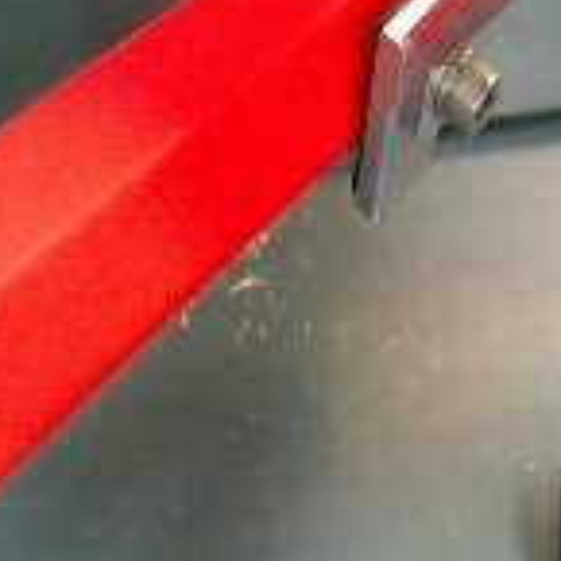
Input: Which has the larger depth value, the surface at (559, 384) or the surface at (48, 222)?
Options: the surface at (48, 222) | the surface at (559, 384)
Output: the surface at (559, 384)
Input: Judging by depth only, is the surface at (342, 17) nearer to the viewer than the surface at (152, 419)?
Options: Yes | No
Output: Yes
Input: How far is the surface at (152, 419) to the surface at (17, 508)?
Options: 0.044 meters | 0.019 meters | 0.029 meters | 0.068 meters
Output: 0.044 meters
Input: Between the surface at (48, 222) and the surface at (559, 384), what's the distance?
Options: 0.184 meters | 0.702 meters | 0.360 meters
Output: 0.184 meters
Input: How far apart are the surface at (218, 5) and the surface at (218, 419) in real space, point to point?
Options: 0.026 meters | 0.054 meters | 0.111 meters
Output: 0.111 meters
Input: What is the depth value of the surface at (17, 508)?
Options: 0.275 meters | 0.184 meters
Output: 0.184 meters
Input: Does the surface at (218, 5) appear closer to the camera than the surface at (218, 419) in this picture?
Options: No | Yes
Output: Yes
